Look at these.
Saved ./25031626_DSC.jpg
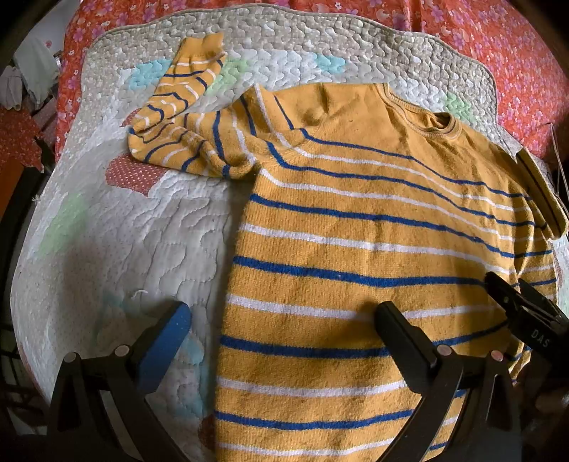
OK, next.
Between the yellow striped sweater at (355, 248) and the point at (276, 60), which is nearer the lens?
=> It looks like the yellow striped sweater at (355, 248) is nearer.
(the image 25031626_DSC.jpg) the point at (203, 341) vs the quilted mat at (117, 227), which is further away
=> The quilted mat at (117, 227) lies farther out.
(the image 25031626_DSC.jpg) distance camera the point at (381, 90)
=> About 0.22 m from the camera.
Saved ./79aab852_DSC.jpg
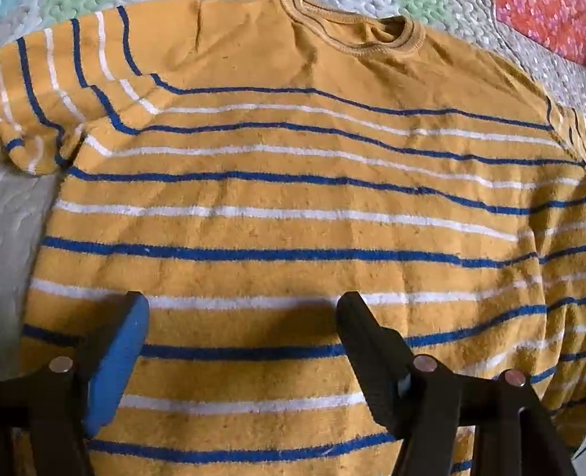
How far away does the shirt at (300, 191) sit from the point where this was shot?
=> Roughly 0.15 m.
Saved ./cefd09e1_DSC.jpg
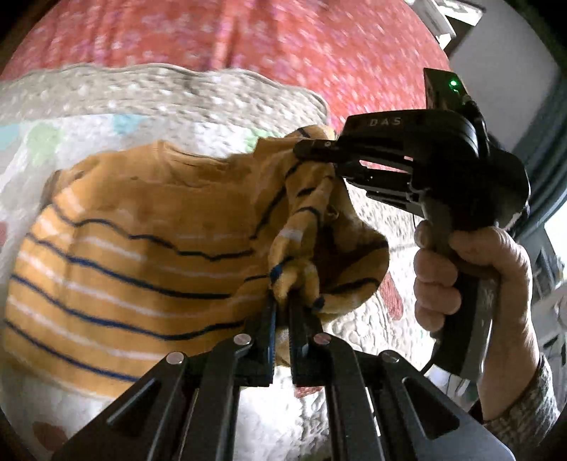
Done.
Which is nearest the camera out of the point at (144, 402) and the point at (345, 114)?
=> The closer one is the point at (144, 402).
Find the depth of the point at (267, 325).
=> 0.09 m, roughly.
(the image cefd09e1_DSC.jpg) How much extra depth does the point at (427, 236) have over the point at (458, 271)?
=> The point at (427, 236) is 0.02 m farther back.
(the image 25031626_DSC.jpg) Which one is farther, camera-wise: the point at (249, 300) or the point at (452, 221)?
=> Looks like the point at (452, 221).
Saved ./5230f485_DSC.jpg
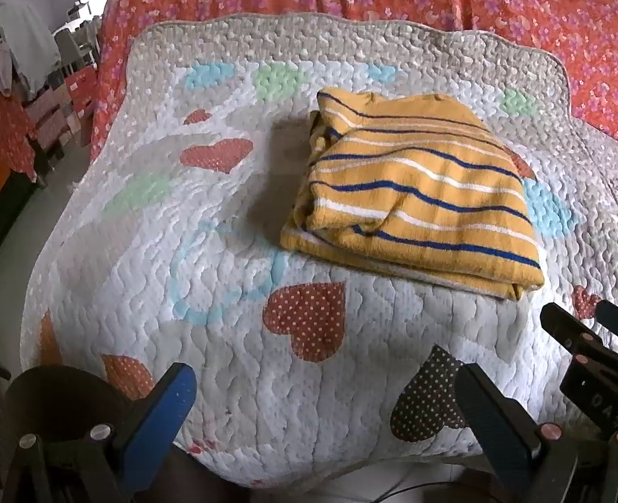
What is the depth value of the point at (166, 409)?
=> 0.08 m or so.
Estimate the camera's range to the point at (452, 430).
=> Estimated at 0.17 m.
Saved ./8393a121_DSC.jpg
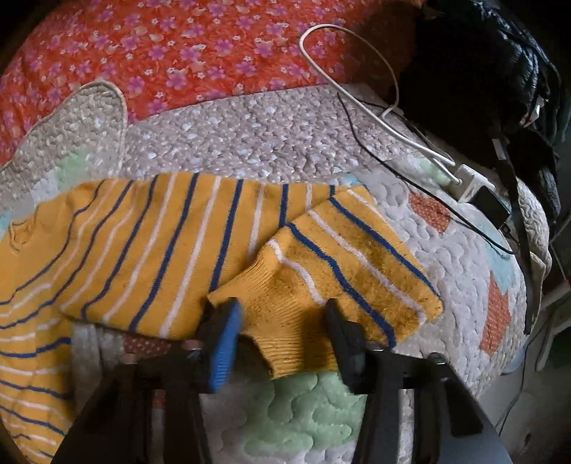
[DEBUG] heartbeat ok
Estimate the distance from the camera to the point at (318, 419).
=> That's 0.10 m.
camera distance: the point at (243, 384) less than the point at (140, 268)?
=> Yes.
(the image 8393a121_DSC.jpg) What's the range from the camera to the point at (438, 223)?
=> It's 0.19 m away.
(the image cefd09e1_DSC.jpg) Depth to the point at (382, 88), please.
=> 0.42 m or so.
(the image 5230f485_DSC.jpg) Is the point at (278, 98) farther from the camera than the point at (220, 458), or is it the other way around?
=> My answer is the point at (278, 98).
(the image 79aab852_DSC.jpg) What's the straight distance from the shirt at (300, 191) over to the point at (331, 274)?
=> approx 0.04 m
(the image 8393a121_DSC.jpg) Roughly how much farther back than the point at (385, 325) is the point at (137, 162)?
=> By about 0.10 m.
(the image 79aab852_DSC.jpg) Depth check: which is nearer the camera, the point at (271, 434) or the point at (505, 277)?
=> Pretty sure it's the point at (271, 434).
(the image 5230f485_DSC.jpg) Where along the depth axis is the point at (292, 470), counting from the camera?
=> It's about 0.18 m away.
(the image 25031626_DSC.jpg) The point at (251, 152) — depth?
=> Somewhere near 0.15 m.
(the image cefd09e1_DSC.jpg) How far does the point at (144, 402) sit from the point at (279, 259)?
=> I'd say 0.09 m.
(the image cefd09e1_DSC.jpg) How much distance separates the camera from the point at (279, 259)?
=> Maybe 0.12 m.
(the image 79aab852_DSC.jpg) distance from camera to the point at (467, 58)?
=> Close to 0.27 m.
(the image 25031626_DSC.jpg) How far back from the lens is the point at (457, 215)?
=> 0.15 m.
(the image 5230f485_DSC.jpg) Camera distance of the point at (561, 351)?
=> About 0.19 m from the camera.
